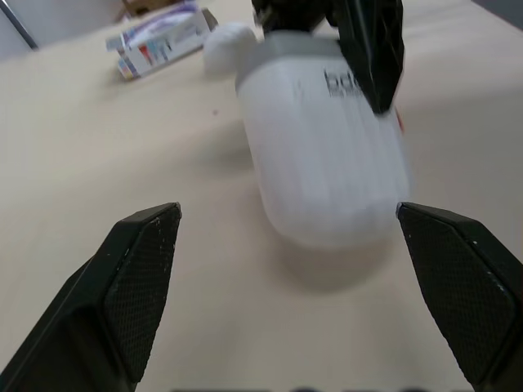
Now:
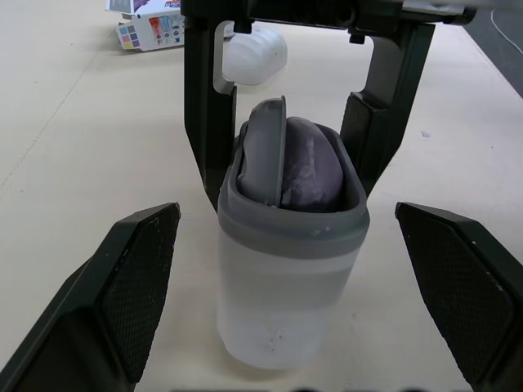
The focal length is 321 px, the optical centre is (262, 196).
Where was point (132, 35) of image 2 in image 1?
[129, 64]
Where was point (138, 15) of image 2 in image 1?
[129, 48]
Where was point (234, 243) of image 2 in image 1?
moved
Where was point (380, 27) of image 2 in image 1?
moved
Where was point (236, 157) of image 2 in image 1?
moved
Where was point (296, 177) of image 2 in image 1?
moved
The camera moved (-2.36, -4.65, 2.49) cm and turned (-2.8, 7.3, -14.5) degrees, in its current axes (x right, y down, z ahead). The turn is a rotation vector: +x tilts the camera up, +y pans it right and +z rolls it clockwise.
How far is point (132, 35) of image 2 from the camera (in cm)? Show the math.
Match in image 1: (129, 64)
Lens distortion: small
With the camera's turn undone = (129, 64) rotated by (2.8, -7.3, 14.5) degrees = (118, 0)
Disparity in y = 0 - 35 = -35 px
Pixels from centre = 0 - 196 = -196 px
Depth = (focal length * move down - pixels from centre * move ahead) / disparity = (321 * (-4.65) - (-196) * 2.49) / (-35) = (-1492.65 - (-488.04)) / (-35) = -1004.61 / (-35) = 28.7 cm
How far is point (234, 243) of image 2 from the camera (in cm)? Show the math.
Match in image 1: it moved, so can't triangulate
Depth ~ 8.3 cm
